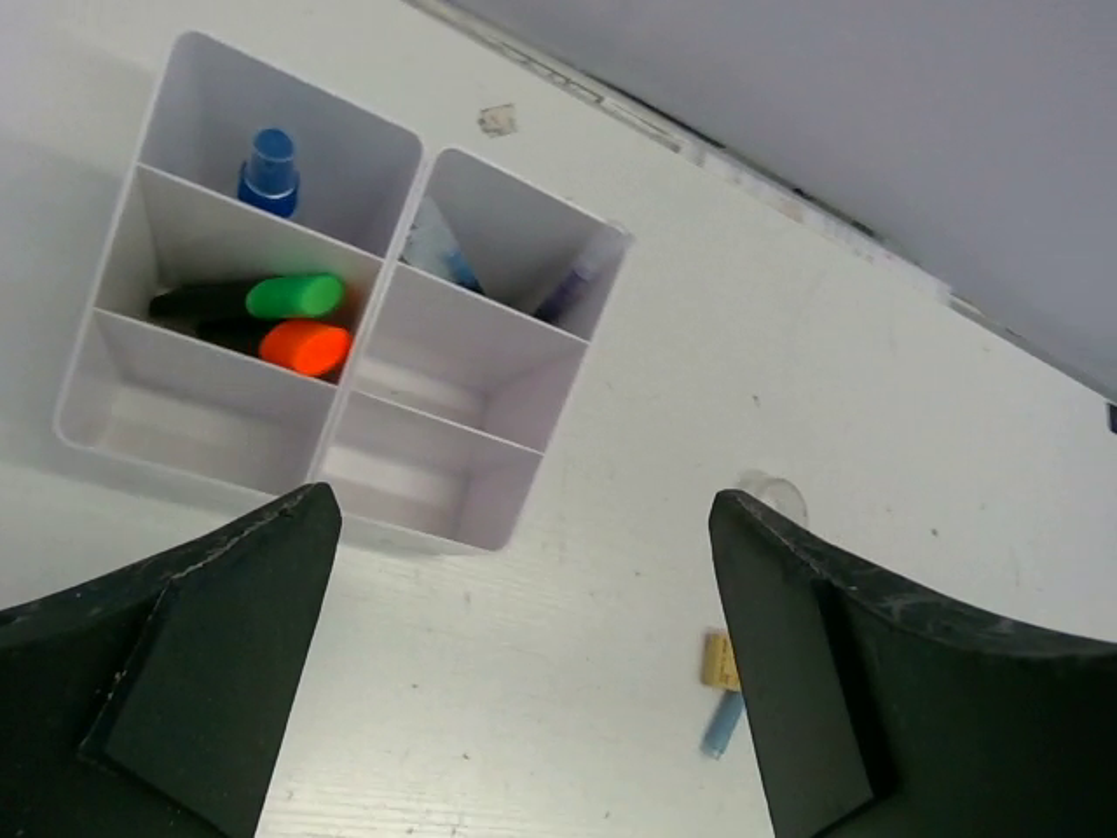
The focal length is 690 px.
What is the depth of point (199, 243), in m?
0.287
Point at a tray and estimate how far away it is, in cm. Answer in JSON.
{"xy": [412, 507], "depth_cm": 37.4}
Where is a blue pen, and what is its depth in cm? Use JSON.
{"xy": [725, 725], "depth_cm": 42.7}
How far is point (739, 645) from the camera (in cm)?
12.7
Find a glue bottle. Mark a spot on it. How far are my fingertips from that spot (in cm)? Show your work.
Where the fingertips would meet: pixel (520, 502), depth ≈ 14.9 cm
Glue bottle: pixel (267, 168), depth ≈ 24.8 cm
Forward = object depth - fingertip depth = 24.8 - 14.9 = 9.9 cm
Right of the fingertips ≈ -9.6 cm
Down from the fingertips ≈ -11.1 cm
Total distance = √(forward² + right² + down²) = √(9.9² + (-9.6)² + (-11.1)²) = 17.7 cm
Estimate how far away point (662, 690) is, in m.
0.421
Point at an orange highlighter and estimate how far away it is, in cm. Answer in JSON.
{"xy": [308, 346], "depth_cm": 27.2}
